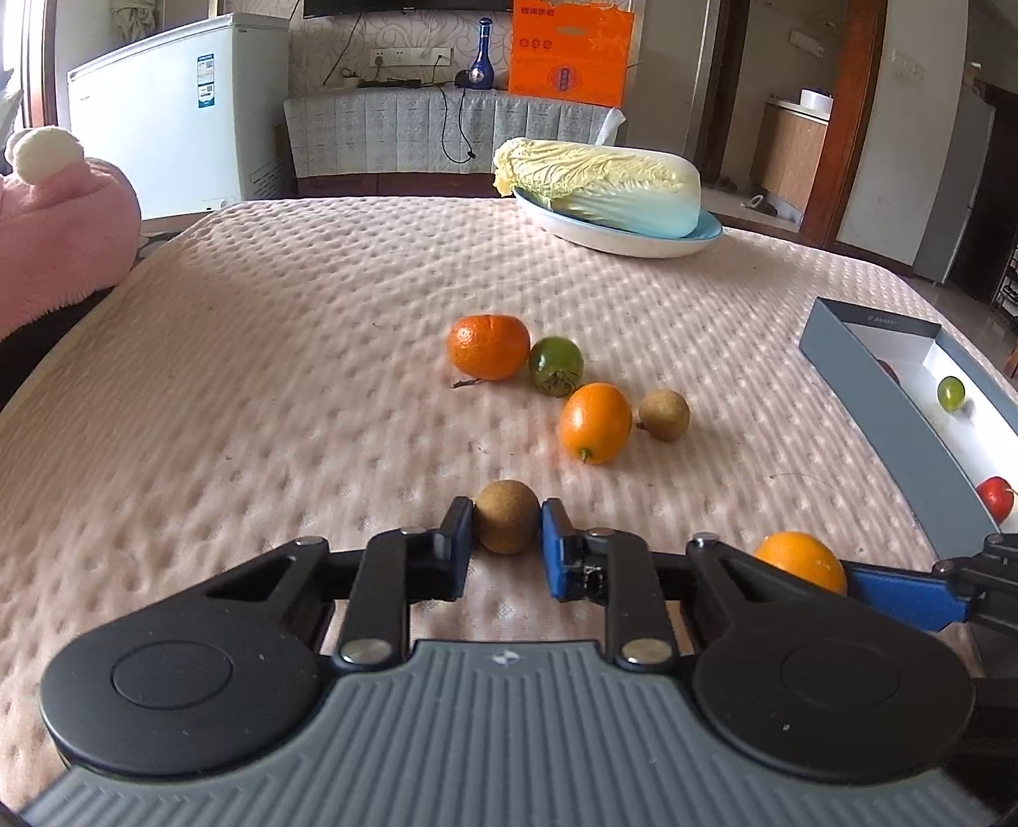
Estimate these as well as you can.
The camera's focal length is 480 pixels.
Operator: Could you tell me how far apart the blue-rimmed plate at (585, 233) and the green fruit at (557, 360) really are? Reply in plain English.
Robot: My estimate is 18.2 cm.
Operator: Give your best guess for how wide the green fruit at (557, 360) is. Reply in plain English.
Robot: Close to 2.6 cm.
